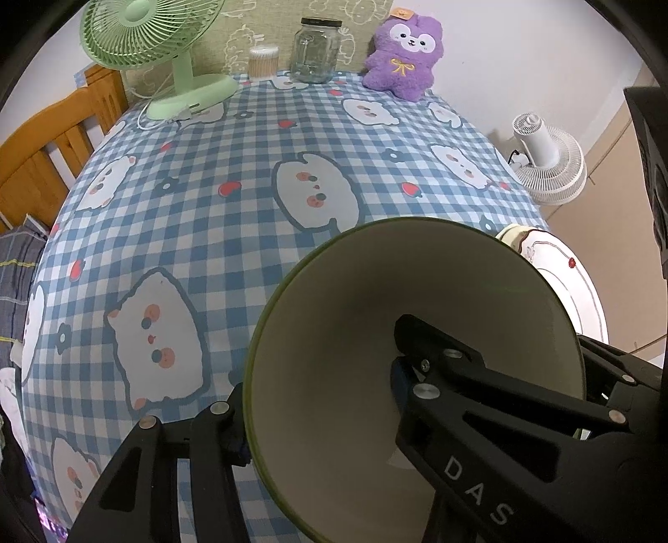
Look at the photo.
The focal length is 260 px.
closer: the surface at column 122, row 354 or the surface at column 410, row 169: The surface at column 122, row 354
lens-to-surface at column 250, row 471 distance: 0.125 meters
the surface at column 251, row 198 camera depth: 0.213 meters
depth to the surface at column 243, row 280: 0.178 meters
